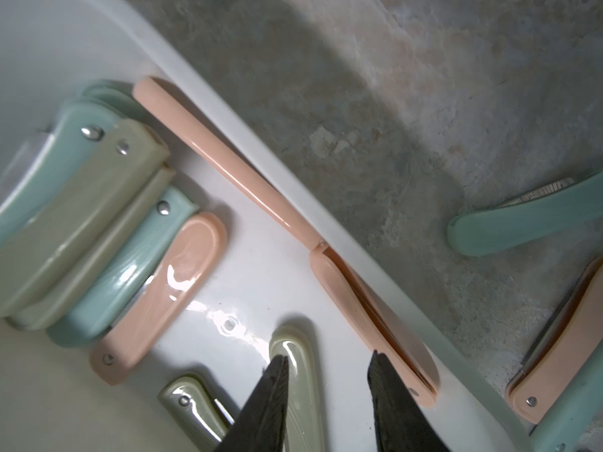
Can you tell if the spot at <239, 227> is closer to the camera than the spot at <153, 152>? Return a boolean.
false
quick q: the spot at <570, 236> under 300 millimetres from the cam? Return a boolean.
true
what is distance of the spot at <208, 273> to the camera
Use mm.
133 millimetres
